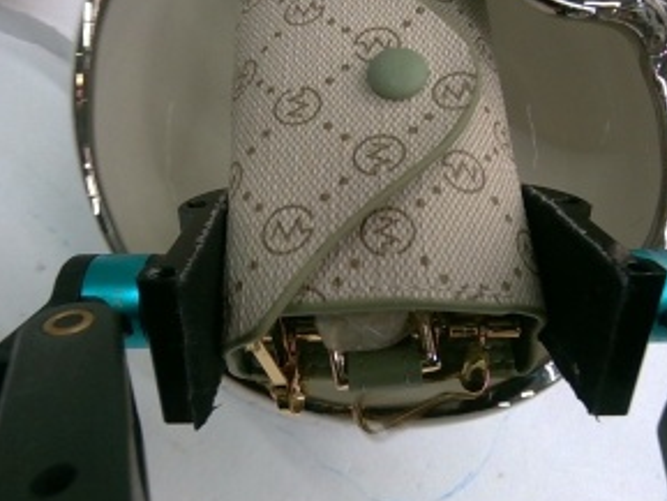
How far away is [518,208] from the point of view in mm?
95

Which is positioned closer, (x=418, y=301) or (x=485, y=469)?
(x=418, y=301)

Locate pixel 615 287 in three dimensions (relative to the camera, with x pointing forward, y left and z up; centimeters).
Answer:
(7.4, -4.2, -0.6)

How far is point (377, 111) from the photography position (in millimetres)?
95

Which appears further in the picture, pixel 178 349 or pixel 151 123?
pixel 151 123

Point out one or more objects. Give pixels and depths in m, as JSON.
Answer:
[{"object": "white bowl", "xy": [137, 102], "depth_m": 0.116}, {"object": "beige monogrammed pouch", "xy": [370, 169], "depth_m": 0.091}]

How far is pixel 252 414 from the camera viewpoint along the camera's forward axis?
6.51 inches

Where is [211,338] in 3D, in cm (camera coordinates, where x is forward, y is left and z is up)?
(8.7, 2.1, -1.5)

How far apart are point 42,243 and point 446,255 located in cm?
13.9

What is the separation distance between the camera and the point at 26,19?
0.174 metres

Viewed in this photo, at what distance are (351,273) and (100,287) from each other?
0.135 feet

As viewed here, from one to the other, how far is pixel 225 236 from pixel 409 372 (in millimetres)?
43

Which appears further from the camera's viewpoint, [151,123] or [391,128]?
[151,123]

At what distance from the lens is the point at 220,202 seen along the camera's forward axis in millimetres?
99

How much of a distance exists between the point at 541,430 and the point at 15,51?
23.9 centimetres

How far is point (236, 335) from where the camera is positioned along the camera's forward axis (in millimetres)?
88

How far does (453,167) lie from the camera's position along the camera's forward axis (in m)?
0.092

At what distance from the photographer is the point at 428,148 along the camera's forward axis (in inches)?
3.61
